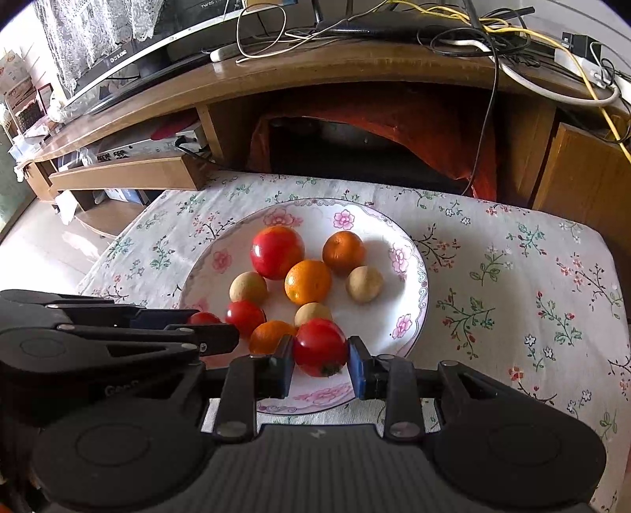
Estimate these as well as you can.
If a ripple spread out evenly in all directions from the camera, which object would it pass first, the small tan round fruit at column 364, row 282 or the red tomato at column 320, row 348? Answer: The red tomato.
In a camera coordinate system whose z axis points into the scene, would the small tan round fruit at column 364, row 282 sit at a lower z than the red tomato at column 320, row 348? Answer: No.
